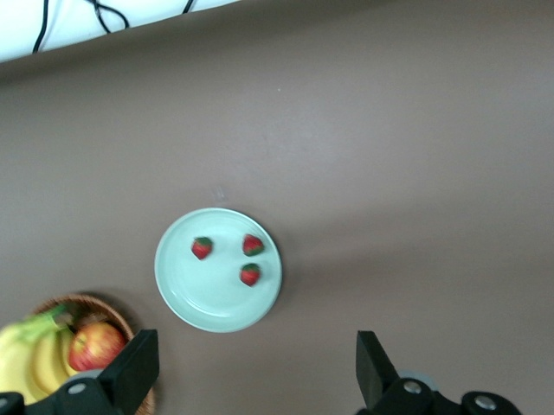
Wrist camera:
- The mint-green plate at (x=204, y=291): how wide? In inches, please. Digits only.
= 7.8
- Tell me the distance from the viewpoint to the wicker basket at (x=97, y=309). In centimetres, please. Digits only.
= 54.5
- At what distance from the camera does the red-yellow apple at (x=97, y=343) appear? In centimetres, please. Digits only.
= 49.9
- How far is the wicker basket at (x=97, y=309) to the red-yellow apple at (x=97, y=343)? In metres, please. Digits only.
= 0.065
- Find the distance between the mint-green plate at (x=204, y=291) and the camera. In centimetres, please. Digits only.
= 54.7
